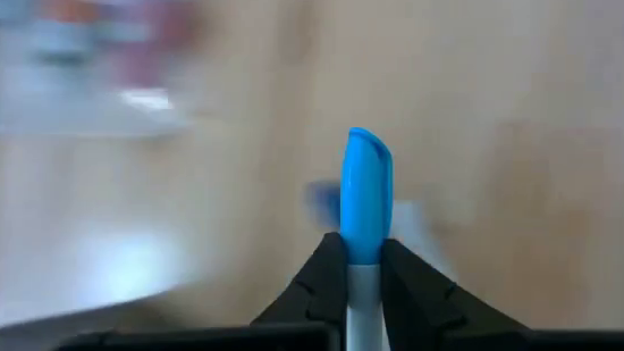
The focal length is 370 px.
> Which is farther out, the point at (x=306, y=232) or the point at (x=391, y=274)?
the point at (x=306, y=232)
> How far does the marker at (x=364, y=227) sit from the point at (x=574, y=16)? [centimetres] A rough figure will do.
around 12 cm
> what depth is the marker at (x=364, y=227) at
[centimetres] A rough figure will do.
around 9 cm
> i need the depth for the point at (x=574, y=16)
[centimetres] A rough figure will do.
around 14 cm
